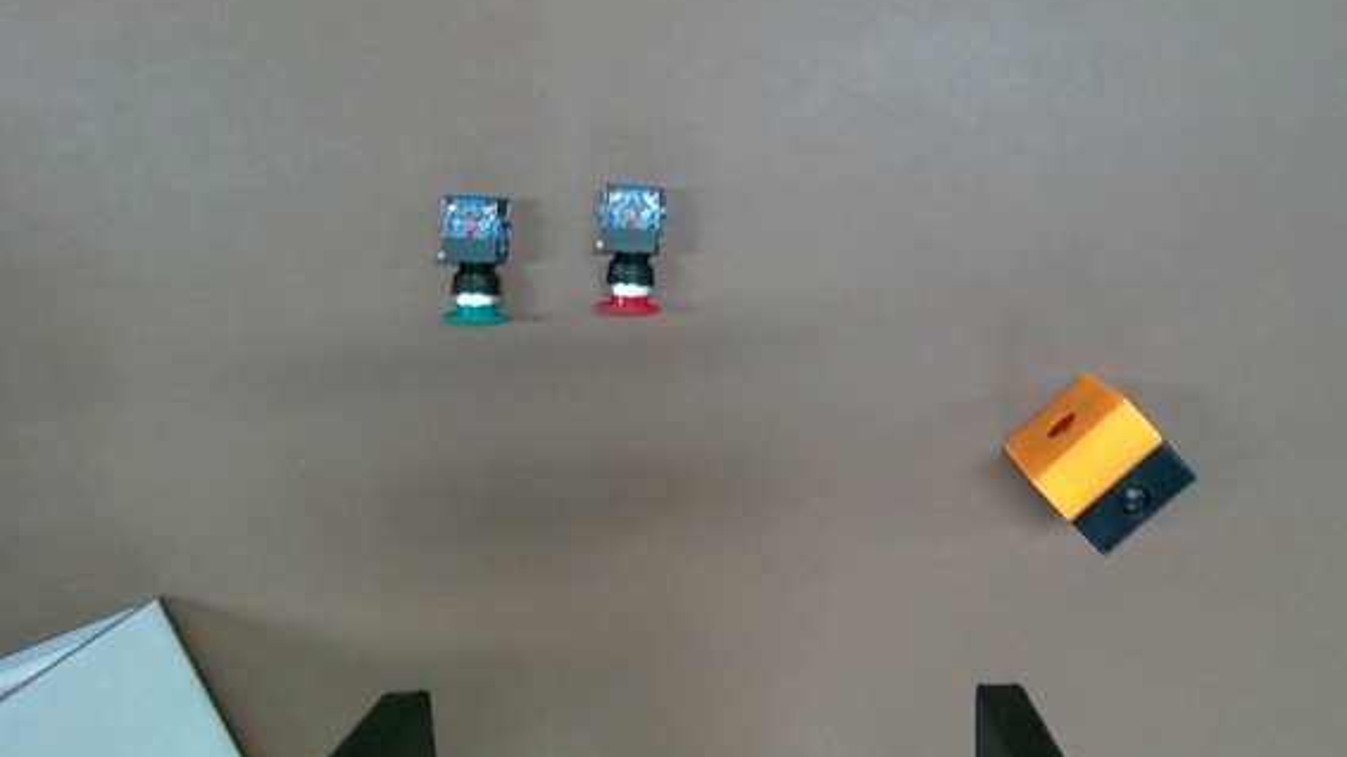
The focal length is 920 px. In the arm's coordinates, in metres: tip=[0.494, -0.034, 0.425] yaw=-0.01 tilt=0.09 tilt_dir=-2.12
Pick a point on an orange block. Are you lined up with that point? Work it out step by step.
Orange block: pixel (1091, 434)
Going straight down, the gripper lands at: (773, 331)
Error right in the image ~ 0.185 m
Error up in the image ~ -0.051 m
Image right, in the arm's axes = (cos(yaw), sin(yaw)) = (cos(-0.01), sin(-0.01)) = (1.000, -0.010)
Image up, in the arm's axes = (-sin(yaw), cos(yaw)) = (0.010, 1.000)
Move = error right * image right + error up * image up = 0.185 * (1.000, -0.010) + (-0.051) * (0.010, 1.000) = (0.184, -0.053) m
New position = tip + move = (0.494, -0.034) + (0.184, -0.053) = (0.678, -0.087) m
Distance to move = sqrt(0.184**2 + (-0.053)**2) = 0.191 m
Lined up (within 0.02 m)? 0.191 >= 0.02, so no
